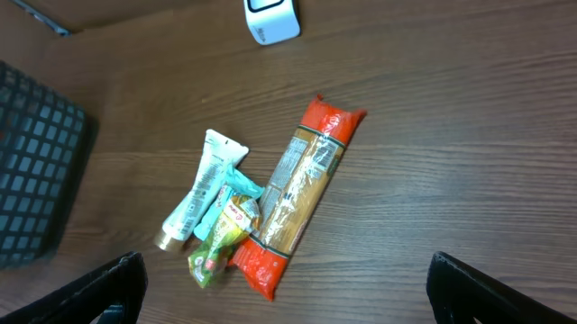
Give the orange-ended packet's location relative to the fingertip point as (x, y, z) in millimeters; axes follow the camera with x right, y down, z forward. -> (28, -22, 330)
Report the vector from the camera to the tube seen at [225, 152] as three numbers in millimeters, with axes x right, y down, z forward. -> (-100, -14, 489)
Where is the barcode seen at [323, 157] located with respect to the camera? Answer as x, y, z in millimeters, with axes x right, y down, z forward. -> (54, -5, 424)
